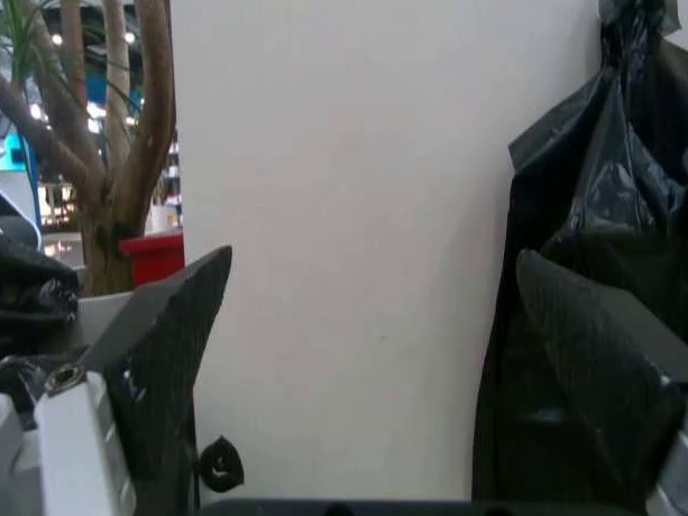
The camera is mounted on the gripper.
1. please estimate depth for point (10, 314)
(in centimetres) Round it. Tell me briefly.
The z-distance from the camera to point (10, 314) is 59 cm.
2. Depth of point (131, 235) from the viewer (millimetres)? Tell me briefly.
The range from the camera to point (131, 235) is 869 mm.
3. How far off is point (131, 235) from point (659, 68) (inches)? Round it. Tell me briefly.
The 3D distance between point (659, 68) and point (131, 235) comes to 38 in.
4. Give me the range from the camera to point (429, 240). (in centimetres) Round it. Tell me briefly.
Point (429, 240) is at a depth of 47 cm.
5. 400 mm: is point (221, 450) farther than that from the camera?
Yes
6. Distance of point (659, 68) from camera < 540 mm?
Yes
